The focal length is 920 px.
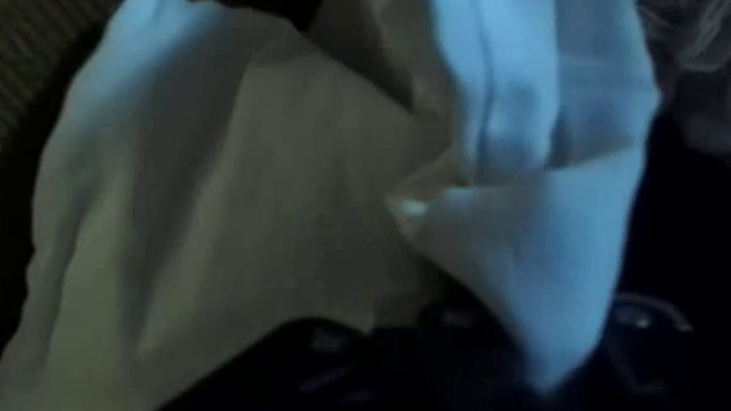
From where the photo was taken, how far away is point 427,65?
141 mm

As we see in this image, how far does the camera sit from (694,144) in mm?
272

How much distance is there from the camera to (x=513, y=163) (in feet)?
0.461

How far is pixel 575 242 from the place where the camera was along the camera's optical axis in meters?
0.124

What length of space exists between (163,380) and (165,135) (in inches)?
1.98

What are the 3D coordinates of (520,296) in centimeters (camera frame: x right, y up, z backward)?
(2.0, -1.2, -12.2)

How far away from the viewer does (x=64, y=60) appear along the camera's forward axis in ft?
0.658

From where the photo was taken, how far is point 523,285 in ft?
0.402

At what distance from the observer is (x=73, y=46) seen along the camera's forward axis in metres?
0.201

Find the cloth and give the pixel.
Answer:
(288, 192)

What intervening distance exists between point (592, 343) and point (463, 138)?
0.036 metres

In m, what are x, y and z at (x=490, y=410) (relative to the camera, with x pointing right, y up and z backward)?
(0.013, -0.022, -0.100)

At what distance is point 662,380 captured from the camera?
0.353 feet
